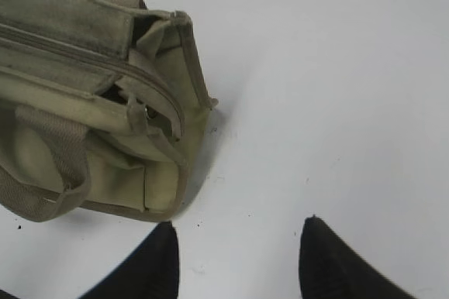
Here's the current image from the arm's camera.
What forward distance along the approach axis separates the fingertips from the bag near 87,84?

Approx. 14.9 centimeters.

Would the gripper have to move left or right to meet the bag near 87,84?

Left.

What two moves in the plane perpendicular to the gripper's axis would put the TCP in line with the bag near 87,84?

Left by 9.5 centimeters, up by 2.3 centimeters.

